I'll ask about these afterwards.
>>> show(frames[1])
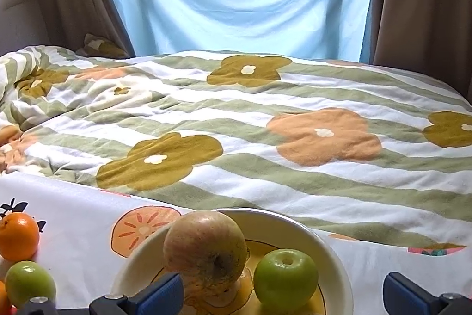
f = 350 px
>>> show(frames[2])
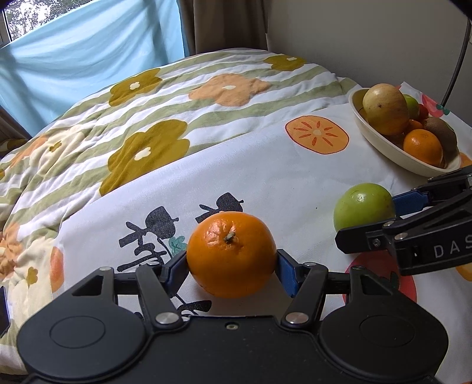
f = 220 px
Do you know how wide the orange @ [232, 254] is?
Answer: 2.2 in
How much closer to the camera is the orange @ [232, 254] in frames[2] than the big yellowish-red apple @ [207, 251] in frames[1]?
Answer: 5.6 in
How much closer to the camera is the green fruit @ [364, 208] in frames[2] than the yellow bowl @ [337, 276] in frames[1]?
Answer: 5.6 in
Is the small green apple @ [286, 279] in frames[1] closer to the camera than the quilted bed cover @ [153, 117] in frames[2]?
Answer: yep
